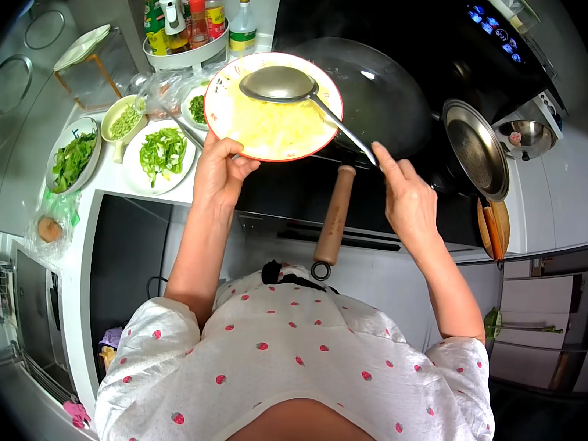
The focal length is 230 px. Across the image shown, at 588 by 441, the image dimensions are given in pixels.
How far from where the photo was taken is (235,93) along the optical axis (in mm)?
299

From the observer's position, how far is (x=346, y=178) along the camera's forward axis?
1.100 ft

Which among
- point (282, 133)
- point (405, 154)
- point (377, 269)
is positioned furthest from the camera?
point (377, 269)

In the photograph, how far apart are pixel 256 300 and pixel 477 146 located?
77.7 cm

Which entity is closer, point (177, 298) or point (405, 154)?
point (177, 298)

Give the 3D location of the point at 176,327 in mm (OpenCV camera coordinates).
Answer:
(-119, 108, 187)

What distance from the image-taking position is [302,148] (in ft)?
0.977

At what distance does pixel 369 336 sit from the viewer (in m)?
0.212

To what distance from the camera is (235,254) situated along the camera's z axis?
1.152 m

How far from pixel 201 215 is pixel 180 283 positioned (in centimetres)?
9.2

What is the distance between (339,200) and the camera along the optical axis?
0.317 meters

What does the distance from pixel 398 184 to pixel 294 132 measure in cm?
15.1

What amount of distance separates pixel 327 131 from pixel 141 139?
469mm

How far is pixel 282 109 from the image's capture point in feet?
0.899

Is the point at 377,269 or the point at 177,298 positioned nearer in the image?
the point at 177,298

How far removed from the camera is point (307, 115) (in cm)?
29.0

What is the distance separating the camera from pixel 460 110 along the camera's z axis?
0.490 meters

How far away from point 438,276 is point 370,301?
1172mm

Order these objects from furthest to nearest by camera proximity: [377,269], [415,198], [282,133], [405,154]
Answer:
[377,269]
[405,154]
[282,133]
[415,198]

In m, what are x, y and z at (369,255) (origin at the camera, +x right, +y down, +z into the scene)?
(0.481, 0.222, 1.383)

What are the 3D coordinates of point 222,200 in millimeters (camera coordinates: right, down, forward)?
(-86, -24, 262)

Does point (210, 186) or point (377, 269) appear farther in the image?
point (377, 269)

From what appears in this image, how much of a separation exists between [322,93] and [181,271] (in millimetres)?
335
